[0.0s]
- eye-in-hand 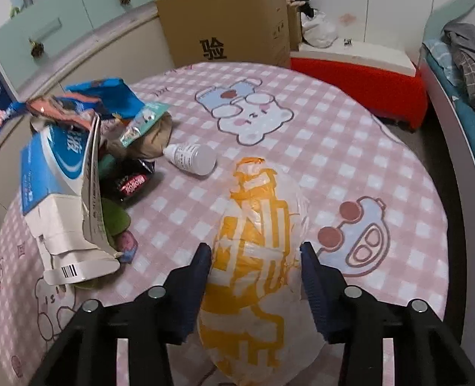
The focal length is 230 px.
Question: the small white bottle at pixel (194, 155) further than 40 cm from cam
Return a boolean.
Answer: False

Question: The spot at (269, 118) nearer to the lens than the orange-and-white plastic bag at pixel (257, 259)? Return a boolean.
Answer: False

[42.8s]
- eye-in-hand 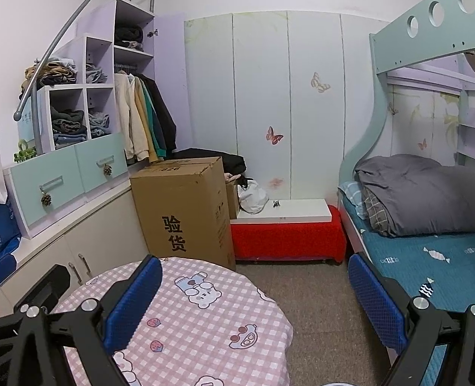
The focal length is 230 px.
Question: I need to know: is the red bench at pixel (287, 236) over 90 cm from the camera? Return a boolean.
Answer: True

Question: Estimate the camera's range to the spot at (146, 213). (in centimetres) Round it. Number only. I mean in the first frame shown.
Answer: 19

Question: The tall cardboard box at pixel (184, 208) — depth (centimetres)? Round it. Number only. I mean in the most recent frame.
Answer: 115

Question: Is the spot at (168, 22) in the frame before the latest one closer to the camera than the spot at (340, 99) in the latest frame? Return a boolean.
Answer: True

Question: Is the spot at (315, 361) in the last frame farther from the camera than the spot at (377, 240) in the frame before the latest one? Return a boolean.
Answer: True

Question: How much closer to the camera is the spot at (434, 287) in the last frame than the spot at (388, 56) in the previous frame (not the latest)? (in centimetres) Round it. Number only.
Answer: 26

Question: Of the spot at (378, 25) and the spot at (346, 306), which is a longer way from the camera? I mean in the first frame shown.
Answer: spot at (378, 25)

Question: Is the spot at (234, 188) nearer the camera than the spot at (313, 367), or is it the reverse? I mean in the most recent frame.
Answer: spot at (313, 367)

